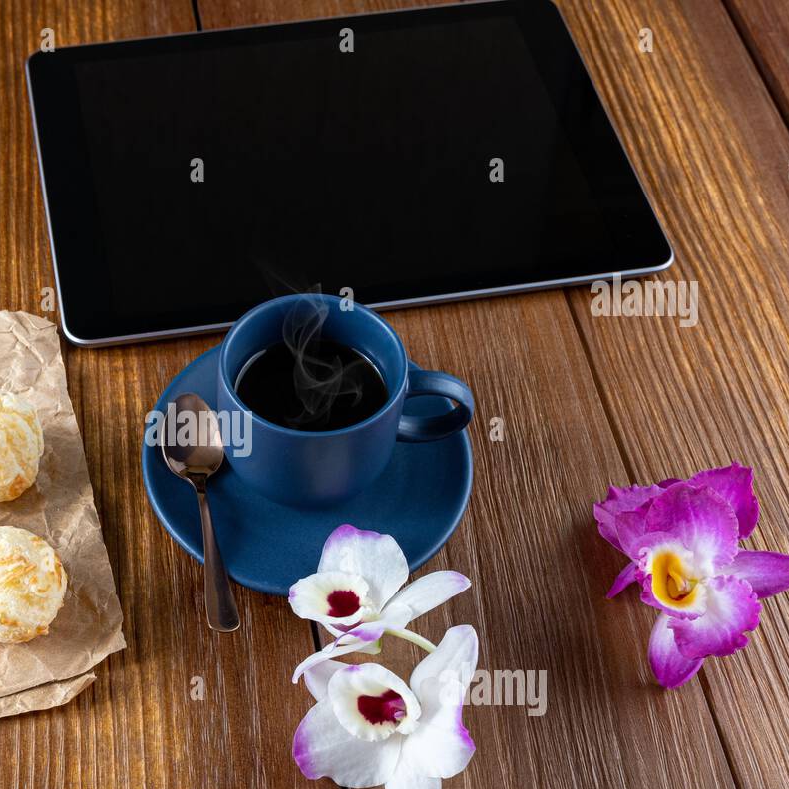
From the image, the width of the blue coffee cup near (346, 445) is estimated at 10 centimeters.
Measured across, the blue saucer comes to 13 centimeters.
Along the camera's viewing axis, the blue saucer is 64 centimeters out.
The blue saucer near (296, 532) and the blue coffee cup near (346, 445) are 6 centimeters apart.
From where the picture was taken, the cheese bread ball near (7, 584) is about 60 centimeters away.
